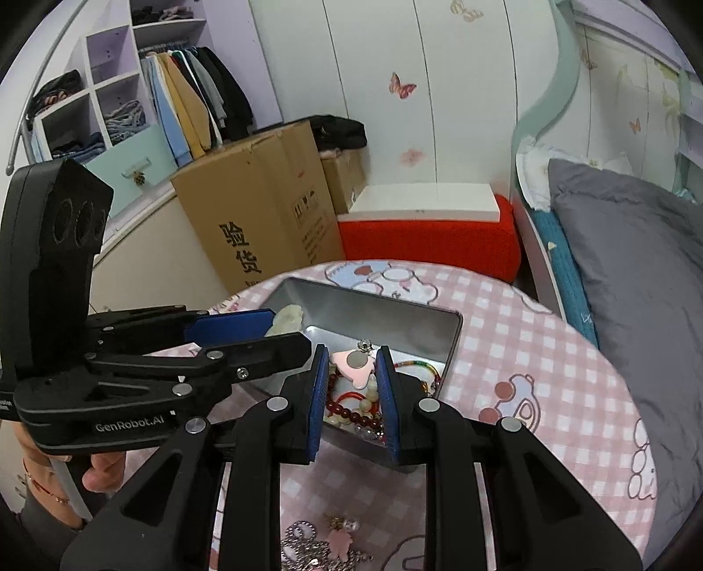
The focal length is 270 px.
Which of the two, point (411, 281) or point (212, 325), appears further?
point (411, 281)

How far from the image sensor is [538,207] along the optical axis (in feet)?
2.651

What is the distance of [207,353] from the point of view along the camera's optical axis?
0.308 ft

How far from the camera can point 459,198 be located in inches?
41.10

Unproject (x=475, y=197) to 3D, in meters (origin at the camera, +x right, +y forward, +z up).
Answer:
(0.528, 1.029, 0.375)

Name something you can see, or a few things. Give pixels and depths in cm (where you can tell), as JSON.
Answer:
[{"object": "open wardrobe", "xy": [185, 106], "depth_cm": 74.9}, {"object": "thin multicoloured cord", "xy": [415, 366]}, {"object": "cardboard box", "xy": [264, 211], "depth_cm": 74.0}, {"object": "pink charm", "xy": [357, 369], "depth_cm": 11.9}]

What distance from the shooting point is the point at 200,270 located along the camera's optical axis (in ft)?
3.198

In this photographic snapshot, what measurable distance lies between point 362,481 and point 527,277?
121.2cm

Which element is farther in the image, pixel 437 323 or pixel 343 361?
pixel 437 323

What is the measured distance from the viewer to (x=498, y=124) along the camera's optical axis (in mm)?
912

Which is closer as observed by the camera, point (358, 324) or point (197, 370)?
point (197, 370)

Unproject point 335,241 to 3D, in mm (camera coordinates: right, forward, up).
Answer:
(-63, 1078, 177)

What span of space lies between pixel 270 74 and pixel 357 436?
1.488 meters

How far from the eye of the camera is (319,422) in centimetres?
8.0

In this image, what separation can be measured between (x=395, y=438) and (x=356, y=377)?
0.047m

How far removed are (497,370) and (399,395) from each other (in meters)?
0.145

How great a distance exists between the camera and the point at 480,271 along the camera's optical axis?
106.4 cm

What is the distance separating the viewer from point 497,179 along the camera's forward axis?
1094mm
